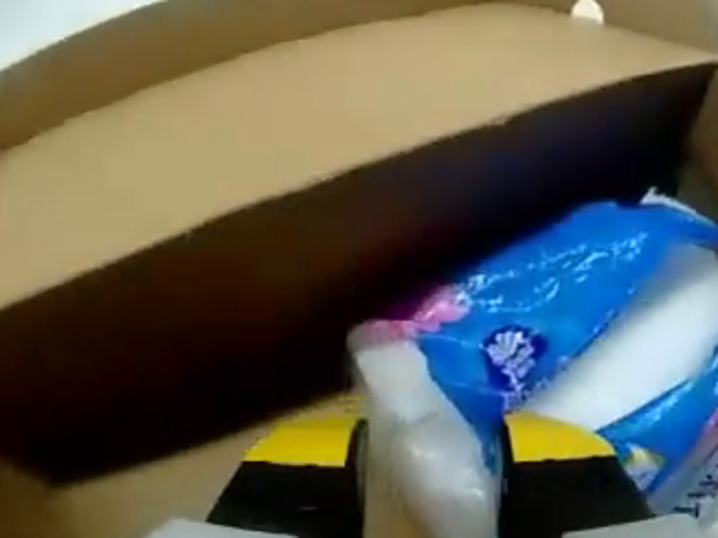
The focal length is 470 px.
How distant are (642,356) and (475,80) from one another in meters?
0.09

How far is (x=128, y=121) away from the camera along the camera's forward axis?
158 millimetres

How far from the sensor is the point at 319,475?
85 mm

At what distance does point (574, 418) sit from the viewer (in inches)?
4.36

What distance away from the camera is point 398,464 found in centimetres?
11.9

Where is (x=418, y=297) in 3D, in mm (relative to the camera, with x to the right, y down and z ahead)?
(17, 8, 136)

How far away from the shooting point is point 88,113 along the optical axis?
0.19m

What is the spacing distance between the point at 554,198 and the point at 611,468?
0.09m

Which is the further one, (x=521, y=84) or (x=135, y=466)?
(x=135, y=466)

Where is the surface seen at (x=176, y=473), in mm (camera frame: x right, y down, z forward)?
(-68, 74, 147)

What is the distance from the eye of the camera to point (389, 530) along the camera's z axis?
136 millimetres

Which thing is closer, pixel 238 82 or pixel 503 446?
pixel 503 446

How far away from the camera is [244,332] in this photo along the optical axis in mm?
126

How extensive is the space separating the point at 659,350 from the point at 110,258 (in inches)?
5.61

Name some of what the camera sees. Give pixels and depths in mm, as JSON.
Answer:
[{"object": "open shoe box", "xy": [264, 194], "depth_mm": 91}]

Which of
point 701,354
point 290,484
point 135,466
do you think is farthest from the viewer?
point 135,466

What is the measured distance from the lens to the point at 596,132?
119 millimetres

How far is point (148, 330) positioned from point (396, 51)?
12.7cm
